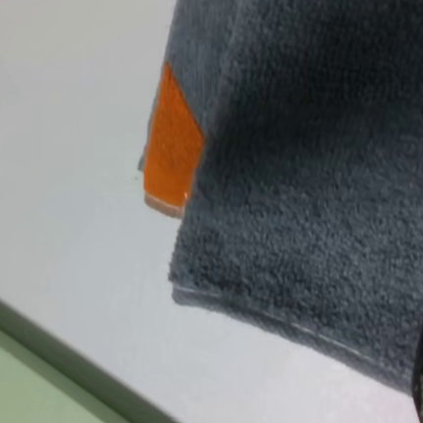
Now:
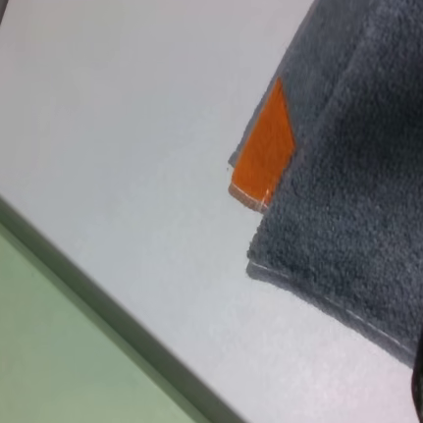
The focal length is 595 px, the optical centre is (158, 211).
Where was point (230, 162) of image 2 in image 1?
[139, 168]
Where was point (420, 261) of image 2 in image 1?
[366, 250]
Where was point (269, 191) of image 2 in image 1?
[187, 194]
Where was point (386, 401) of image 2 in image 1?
[367, 415]
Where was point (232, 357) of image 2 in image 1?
[192, 388]
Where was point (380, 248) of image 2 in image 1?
[318, 242]
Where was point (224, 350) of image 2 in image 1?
[182, 381]
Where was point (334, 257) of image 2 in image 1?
[267, 262]
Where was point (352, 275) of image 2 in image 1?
[292, 280]
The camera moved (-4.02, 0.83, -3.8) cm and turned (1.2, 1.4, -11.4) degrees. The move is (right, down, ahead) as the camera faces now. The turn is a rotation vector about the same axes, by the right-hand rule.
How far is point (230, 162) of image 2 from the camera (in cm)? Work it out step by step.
Match in image 1: (139, 168)
Lens distortion: small
Corrected for the turn = (139, 168) rotated by (-1.2, -1.4, 11.4) degrees = (132, 176)
Disparity in x = 132 - 230 = -98 px
Pixels from centre = 132 - 158 = -26 px
Depth = (focal length * move right - pixels from centre * move ahead) / disparity = (595 * (-4.02) - (-26) * (-3.8)) / (-98) = (-2391.9 - 98.8) / (-98) = -2490.7 / (-98) = 25.4 cm
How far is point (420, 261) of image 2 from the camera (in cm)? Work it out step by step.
Match in image 1: (366, 250)
Lens distortion: small
Corrected for the turn = (366, 250) rotated by (-1.2, -1.4, 11.4) degrees = (337, 301)
Disparity in x = 337 - 420 = -83 px
Pixels from centre = 337 - 158 = 179 px
Depth = (focal length * move right - pixels from centre * move ahead) / disparity = (595 * (-4.02) - 179 * (-3.8)) / (-83) = (-2391.9 - (-680.2)) / (-83) = -1711.7 / (-83) = 20.6 cm
